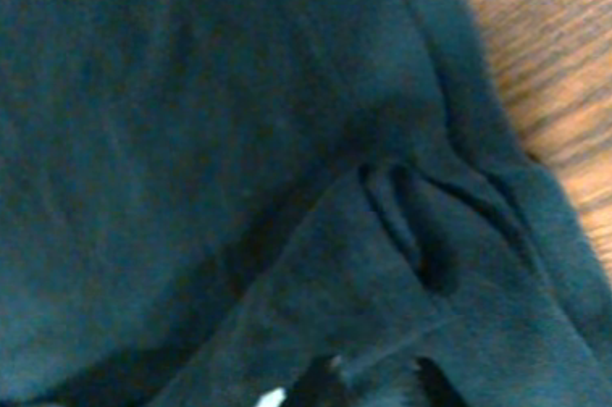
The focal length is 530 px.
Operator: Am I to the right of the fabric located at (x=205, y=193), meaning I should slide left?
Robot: yes
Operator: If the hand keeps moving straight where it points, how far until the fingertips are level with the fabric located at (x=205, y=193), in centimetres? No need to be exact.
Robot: Roughly 7 centimetres ahead of the tips.
